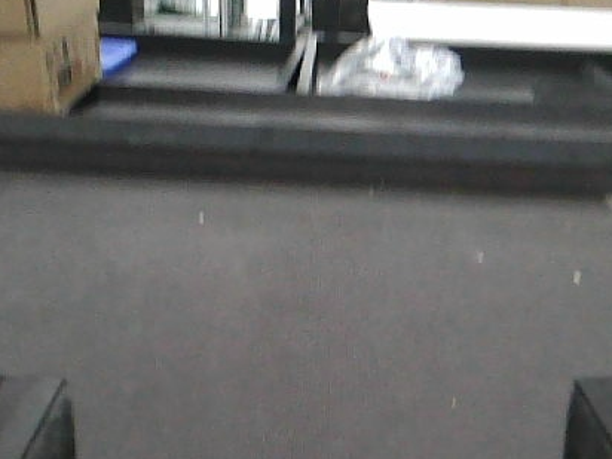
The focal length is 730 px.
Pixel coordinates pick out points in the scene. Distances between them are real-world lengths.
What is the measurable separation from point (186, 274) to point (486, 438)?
0.323m

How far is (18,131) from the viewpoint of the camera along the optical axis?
0.888 m

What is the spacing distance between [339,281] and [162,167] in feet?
1.059

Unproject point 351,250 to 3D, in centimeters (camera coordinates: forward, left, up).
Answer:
(75.0, -4.6, -2.1)

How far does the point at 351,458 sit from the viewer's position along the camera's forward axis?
492 millimetres

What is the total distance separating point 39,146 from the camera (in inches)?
35.42

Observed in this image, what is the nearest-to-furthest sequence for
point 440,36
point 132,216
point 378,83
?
point 132,216 < point 378,83 < point 440,36

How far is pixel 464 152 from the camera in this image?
870mm

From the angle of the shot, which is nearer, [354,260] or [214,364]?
[214,364]

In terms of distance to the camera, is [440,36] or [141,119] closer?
[141,119]

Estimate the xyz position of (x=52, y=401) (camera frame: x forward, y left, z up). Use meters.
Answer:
(0.108, 0.037, -0.025)

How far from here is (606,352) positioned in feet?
1.984

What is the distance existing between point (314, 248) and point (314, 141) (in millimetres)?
175

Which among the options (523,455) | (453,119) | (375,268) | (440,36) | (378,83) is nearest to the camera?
(523,455)

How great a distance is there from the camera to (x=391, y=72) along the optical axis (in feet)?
5.104

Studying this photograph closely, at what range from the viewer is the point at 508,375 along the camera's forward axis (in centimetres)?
57.6

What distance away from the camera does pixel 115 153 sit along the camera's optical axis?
0.899 m

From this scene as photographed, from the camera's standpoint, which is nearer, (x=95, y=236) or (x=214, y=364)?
(x=214, y=364)

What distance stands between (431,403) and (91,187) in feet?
1.670

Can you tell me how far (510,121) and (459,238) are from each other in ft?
1.335

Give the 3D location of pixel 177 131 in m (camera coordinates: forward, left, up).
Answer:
(0.879, 0.154, 0.118)

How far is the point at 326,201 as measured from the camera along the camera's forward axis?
85.5 cm

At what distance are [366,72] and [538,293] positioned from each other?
3.219 feet
